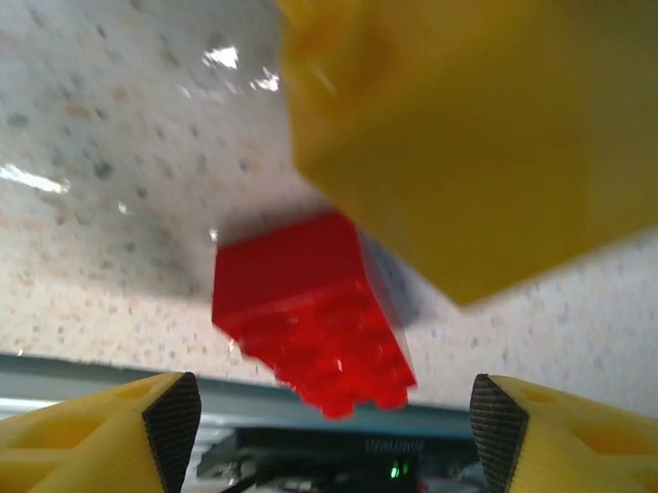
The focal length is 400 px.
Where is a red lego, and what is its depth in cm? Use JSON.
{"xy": [308, 313], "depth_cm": 7.8}
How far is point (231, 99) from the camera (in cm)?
6.2
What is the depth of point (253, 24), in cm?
5.4
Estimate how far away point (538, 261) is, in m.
0.05
